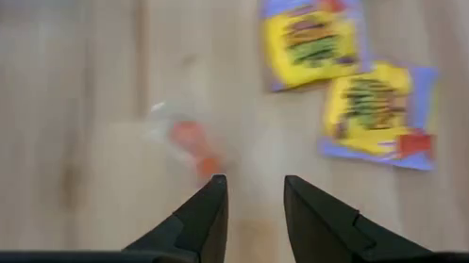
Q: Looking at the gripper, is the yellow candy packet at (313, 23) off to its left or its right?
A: Right
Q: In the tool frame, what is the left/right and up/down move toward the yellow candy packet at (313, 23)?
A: Right: 54 millimeters, up: 56 millimeters
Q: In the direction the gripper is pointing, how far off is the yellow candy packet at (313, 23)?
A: Roughly 152 millimeters
